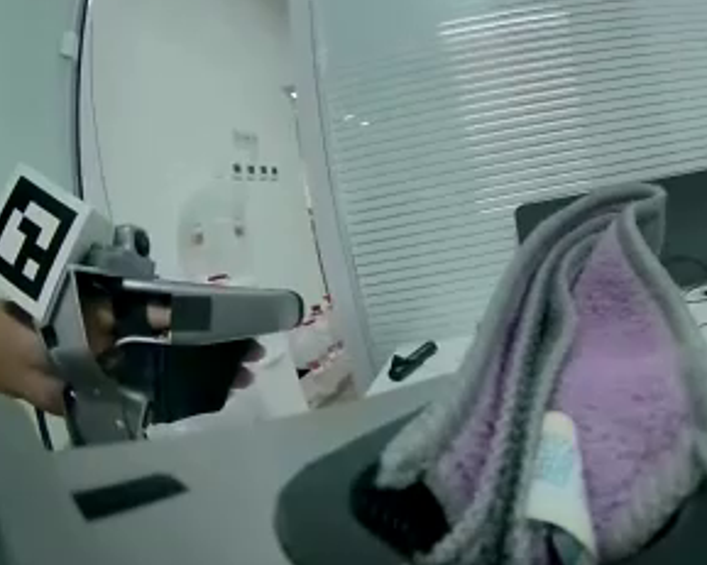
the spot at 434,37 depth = 0.67 m
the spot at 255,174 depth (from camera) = 2.59 m
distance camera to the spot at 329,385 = 2.56 m
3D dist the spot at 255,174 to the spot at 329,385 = 1.44 m
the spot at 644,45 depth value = 0.49 m
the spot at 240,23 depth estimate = 2.41 m
